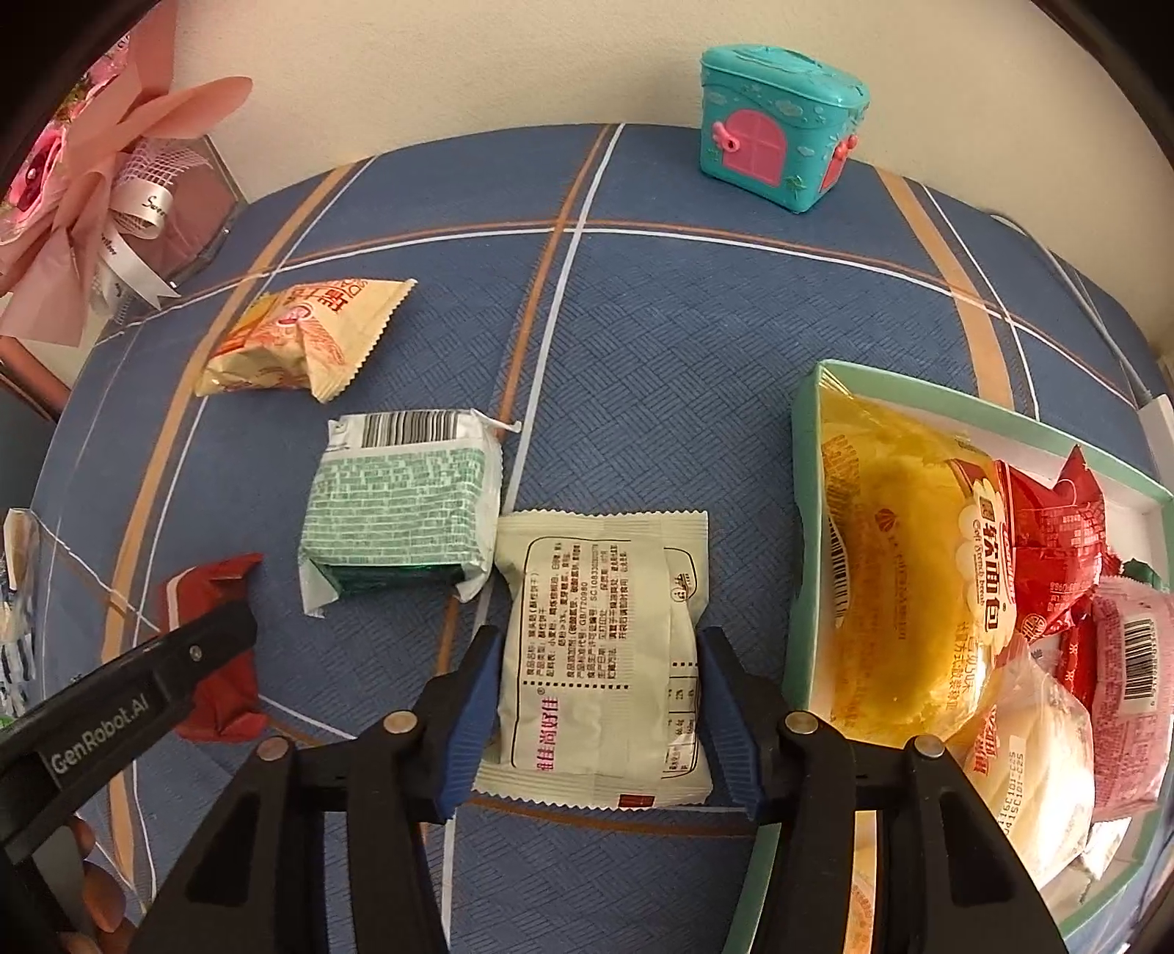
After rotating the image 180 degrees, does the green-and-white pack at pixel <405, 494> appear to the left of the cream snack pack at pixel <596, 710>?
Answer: No.
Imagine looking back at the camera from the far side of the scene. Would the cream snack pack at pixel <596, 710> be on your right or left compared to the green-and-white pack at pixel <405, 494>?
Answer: Left.
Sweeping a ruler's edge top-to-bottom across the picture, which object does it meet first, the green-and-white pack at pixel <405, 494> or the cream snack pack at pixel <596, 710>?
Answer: The green-and-white pack.
